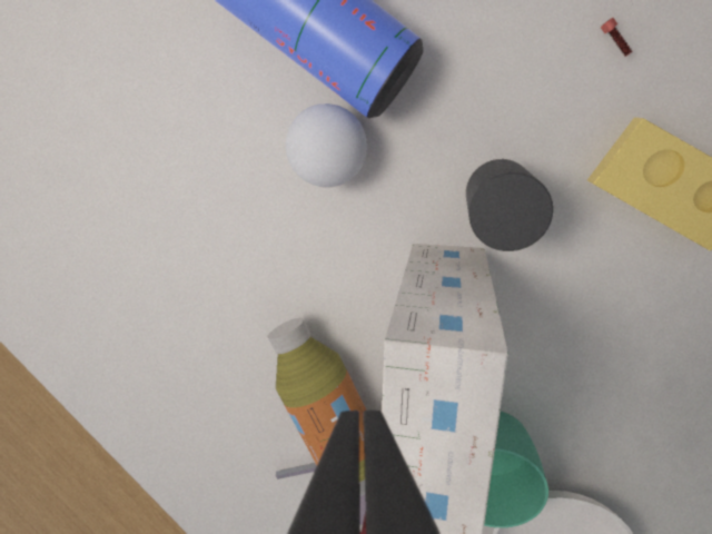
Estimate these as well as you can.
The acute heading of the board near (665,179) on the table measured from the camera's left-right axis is 28°.
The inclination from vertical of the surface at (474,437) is 90°.
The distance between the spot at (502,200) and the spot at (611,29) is 12.0 cm.
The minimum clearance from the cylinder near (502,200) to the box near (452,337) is 1.9 cm.
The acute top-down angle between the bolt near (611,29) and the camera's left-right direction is 49°.
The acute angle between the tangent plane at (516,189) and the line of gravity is 90°.
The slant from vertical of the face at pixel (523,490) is 5°.
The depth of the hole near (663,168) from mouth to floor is 0.6 cm.
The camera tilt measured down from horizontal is 67°.
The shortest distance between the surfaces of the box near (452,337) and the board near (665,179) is 7.7 cm.
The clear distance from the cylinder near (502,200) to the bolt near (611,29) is 8.0 cm.
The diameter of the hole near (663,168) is 2.2 cm.
